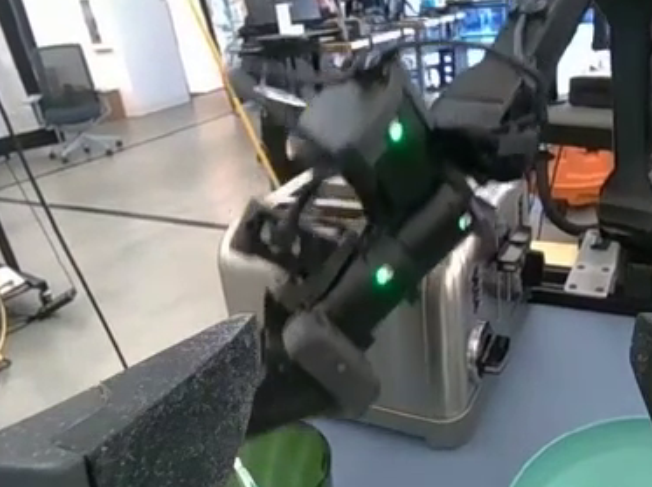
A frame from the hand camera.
Query: Distance the end effector must still advance to draw even with the toaster near [437, 355]?
A) 1.14 m B) 0.16 m C) 0.31 m D) 0.59 m
Result: C
Query: Report the toaster near [437, 355]'s offset above or below the gripper's aim line in the end effector's frame.
A) up: 0.18 m B) down: 0.18 m
Result: B
